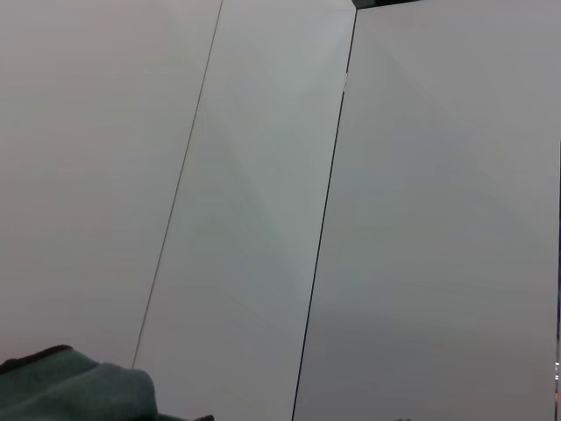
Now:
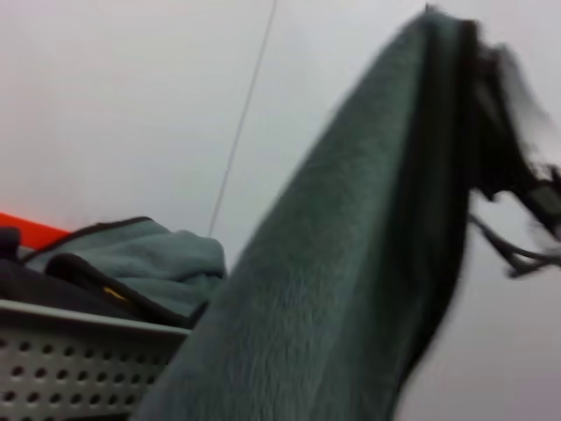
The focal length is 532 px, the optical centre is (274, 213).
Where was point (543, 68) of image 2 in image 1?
[455, 150]
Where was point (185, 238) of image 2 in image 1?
[108, 375]
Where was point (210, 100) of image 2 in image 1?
[133, 205]
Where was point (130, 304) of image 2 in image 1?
out of view
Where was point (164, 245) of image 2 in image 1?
[83, 391]
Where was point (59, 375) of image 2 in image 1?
out of view
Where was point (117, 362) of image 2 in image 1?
out of view
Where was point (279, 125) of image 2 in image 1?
[207, 222]
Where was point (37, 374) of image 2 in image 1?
out of view
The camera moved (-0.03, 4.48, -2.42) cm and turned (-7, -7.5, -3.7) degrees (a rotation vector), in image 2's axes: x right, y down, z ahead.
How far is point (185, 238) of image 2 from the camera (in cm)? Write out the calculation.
Match in image 1: (108, 375)
Lens distortion: small
Corrected for the turn = (108, 375) rotated by (7, 7.5, 3.7) degrees = (178, 294)
Shift in y = 294 - 238 = 56 px
Pixels from centre = 294 - 213 = 81 px
Depth = (focal length * move down - pixels from centre * move ahead) / shift = (532 * 4.48 - 81 * (-2.42)) / 56 = (2383.36 - (-196.02)) / 56 = 2579.38 / 56 = 46.1 cm
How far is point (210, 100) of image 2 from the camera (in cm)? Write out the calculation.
Match in image 1: (133, 205)
Lens distortion: small
Corrected for the turn = (133, 205) rotated by (7, 7.5, 3.7) degrees = (207, 134)
Shift in y = 134 - 100 = 34 px
Pixels from centre = 134 - 213 = -79 px
Depth = (focal length * move down - pixels from centre * move ahead) / shift = (532 * 4.48 - (-79) * (-2.42)) / 34 = (2383.36 - 191.18) / 34 = 2192.18 / 34 = 64.5 cm
